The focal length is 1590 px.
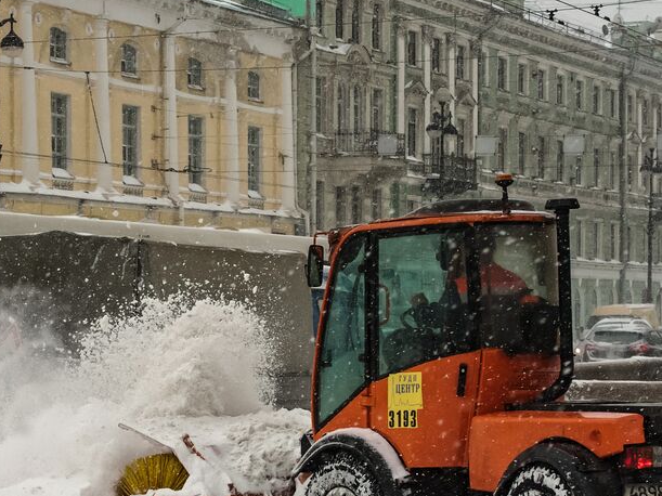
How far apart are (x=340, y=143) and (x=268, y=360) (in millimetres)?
40903

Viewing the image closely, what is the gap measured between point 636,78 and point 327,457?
6832 cm

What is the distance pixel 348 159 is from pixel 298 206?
264 centimetres

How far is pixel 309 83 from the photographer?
52470mm

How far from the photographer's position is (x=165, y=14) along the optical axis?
4571cm

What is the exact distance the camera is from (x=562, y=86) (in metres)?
70.6

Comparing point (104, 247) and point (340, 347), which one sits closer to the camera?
point (340, 347)

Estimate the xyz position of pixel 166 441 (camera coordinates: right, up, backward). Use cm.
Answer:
(-109, -128, -1045)

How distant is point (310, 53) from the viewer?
51863 mm

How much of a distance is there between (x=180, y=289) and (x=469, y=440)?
26.4 ft

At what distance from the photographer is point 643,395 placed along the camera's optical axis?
44.5ft

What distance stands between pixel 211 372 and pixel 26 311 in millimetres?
6424

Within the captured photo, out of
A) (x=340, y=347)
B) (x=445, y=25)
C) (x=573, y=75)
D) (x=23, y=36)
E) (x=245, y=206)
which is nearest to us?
(x=340, y=347)

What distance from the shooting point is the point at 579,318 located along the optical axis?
66.6m

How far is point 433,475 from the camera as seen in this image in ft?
31.6

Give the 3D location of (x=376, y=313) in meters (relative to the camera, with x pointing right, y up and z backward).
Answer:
(0.29, -0.41, -9.99)

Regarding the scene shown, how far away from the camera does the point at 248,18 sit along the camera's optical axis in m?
48.7

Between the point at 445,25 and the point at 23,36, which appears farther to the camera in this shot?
the point at 445,25

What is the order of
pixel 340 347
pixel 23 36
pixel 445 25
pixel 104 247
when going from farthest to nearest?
pixel 445 25 > pixel 23 36 > pixel 104 247 > pixel 340 347

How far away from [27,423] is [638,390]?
513 cm

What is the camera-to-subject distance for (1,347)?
16597 millimetres

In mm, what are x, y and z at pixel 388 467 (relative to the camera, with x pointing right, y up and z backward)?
(347, -1324, -9552)
